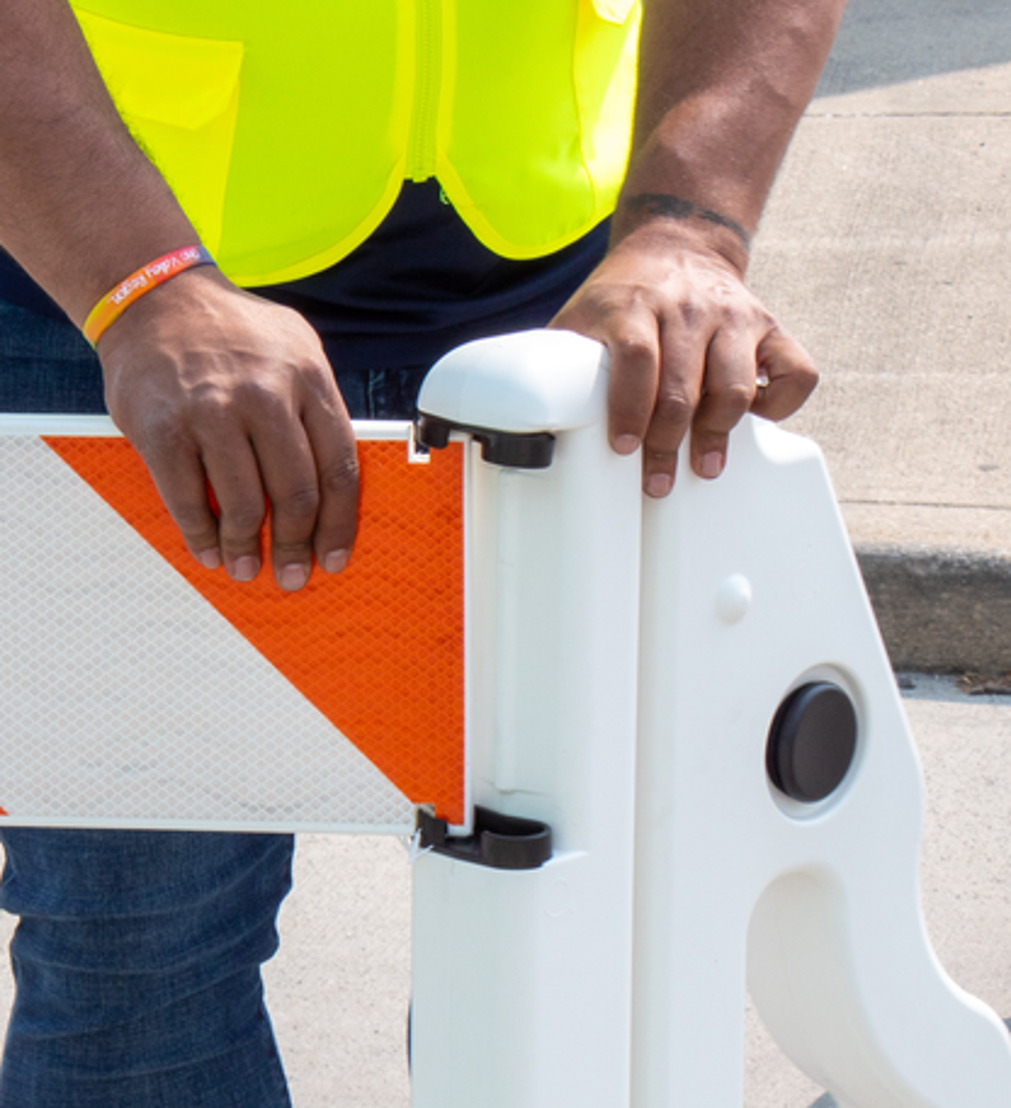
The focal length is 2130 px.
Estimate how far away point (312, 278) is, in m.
1.312
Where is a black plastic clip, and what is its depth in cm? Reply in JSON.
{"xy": [492, 443], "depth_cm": 99.0}
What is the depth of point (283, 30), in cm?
121.6
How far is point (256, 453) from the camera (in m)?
1.010
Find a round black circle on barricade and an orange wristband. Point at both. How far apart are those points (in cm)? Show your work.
Round black circle on barricade: at (812, 742), depth: about 111.9 cm
Orange wristband: at (142, 287), depth: about 105.2 cm
Offset across the image: about 41.2 cm
Depth offset = 111.9 - 105.2 = 6.7 cm
Total distance = sqrt(offset across the image^2 + depth offset^2) = sqrt(41.2^2 + 6.7^2) = 41.7 cm
